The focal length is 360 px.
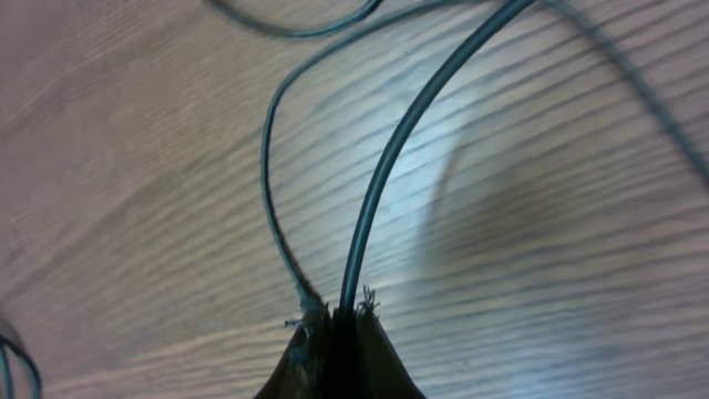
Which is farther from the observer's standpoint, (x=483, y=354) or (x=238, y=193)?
(x=238, y=193)

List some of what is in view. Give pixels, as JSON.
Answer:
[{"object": "thinner cord", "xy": [266, 166]}, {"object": "black cable", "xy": [394, 144]}]

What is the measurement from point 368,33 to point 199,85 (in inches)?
4.63

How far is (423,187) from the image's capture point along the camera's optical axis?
0.204 m

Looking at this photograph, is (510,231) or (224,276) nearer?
(510,231)

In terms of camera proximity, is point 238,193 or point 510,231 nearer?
point 510,231

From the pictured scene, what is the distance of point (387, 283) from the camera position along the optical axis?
0.711ft

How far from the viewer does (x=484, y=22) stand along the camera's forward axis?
179 millimetres

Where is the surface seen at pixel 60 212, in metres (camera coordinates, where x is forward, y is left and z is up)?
(0.289, 0.236, -0.011)

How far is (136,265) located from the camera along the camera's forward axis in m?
0.272

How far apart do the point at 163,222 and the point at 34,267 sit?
0.485 ft

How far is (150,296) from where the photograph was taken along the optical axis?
0.890ft

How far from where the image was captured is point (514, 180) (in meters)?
0.191

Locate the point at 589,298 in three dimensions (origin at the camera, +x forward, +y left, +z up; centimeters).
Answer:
(18.6, -12.5, -5.3)

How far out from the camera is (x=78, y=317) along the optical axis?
0.296 metres

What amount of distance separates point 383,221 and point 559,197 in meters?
0.094

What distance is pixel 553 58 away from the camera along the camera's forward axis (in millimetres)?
179

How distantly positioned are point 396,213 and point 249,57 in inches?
5.29
